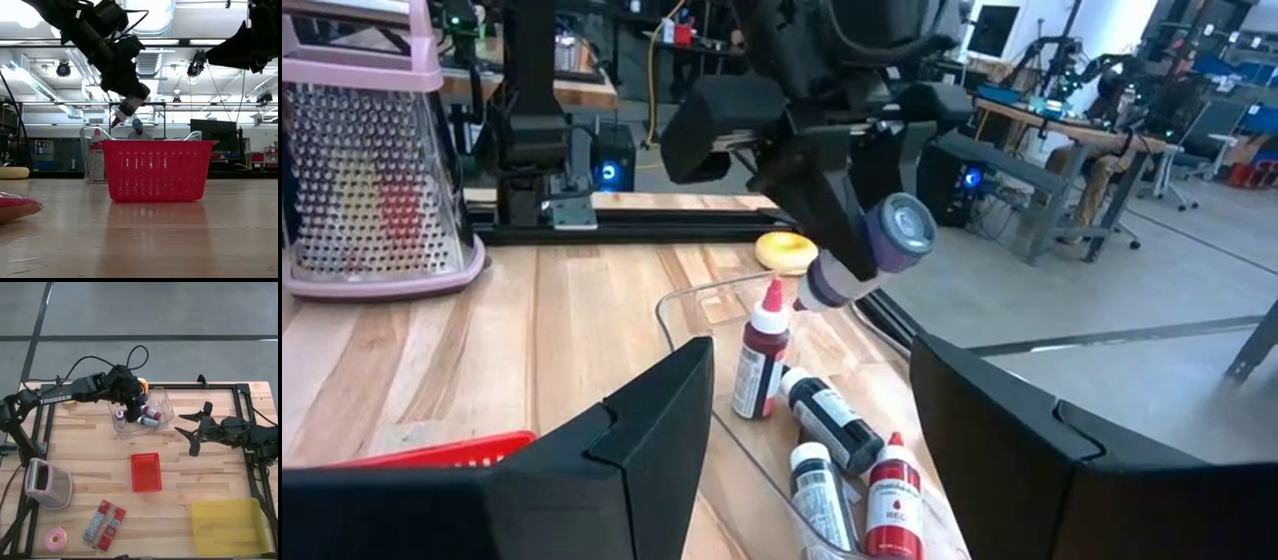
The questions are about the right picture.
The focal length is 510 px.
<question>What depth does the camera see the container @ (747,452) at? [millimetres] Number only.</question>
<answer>385</answer>
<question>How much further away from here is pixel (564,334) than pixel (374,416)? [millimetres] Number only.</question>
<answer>120</answer>
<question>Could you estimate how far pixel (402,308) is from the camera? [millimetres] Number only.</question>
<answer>463</answer>
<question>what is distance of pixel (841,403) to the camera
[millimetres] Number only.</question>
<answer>395</answer>
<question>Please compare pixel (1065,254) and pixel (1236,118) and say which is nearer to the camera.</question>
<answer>pixel (1065,254)</answer>
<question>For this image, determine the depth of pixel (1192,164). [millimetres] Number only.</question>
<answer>5225</answer>
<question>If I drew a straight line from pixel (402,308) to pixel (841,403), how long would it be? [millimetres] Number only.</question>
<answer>408</answer>
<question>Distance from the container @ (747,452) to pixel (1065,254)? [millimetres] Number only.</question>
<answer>3778</answer>
